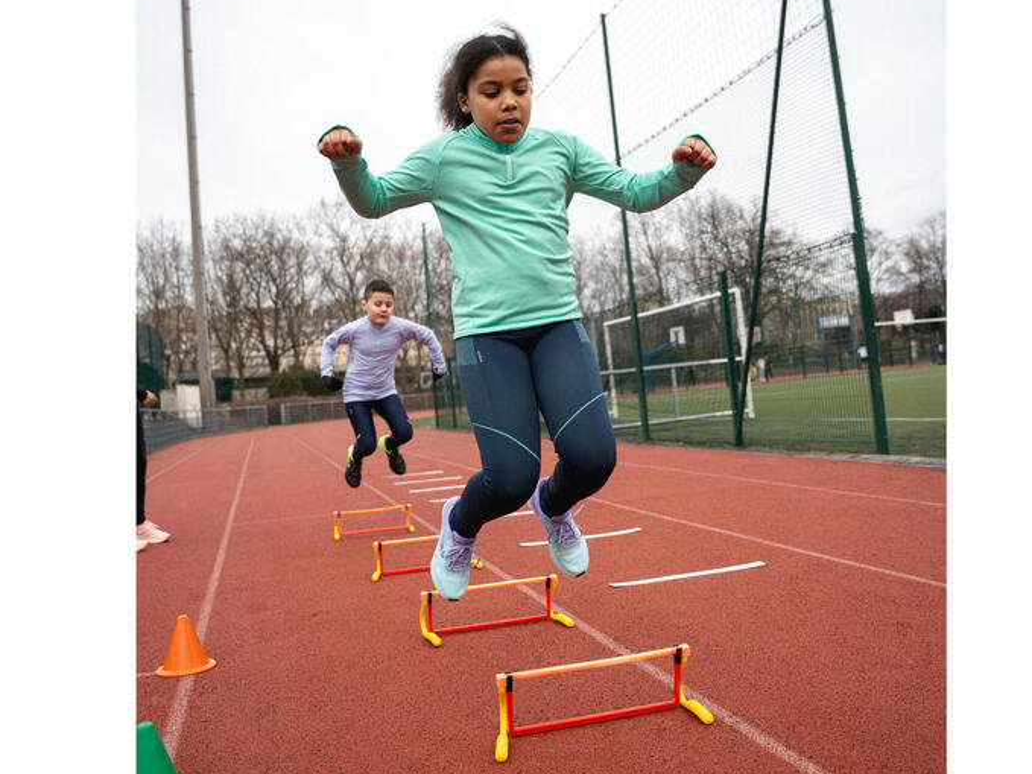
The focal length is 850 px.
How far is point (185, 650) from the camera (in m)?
3.723
